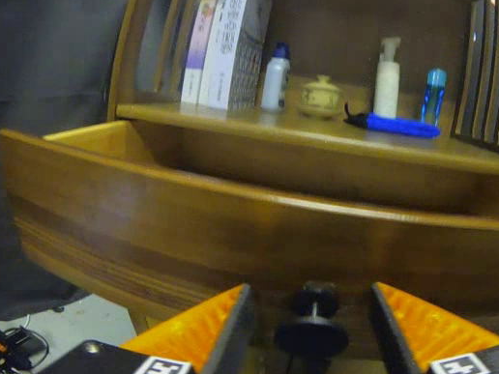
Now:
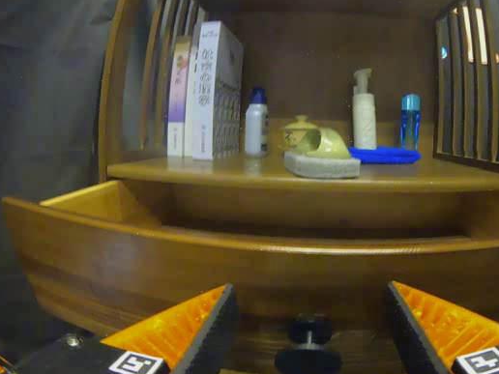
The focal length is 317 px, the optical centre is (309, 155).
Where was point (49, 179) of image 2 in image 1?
[56, 121]
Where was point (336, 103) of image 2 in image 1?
[360, 70]
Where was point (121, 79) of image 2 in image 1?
[142, 21]
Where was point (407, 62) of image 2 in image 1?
[438, 39]
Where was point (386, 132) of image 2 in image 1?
[407, 105]
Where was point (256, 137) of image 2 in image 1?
[275, 92]
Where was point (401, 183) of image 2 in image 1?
[419, 153]
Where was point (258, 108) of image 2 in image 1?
[280, 63]
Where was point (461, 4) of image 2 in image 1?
out of view
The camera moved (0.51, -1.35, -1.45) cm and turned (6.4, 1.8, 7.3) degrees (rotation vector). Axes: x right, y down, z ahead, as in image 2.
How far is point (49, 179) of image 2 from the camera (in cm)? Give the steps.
Match in image 1: (56, 121)
Lens distortion: too large to triangulate
Estimated depth ≈ 68.0 cm
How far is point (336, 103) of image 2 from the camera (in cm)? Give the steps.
Match in image 1: (360, 70)
Lens distortion: too large to triangulate
Estimated depth ≈ 66.0 cm
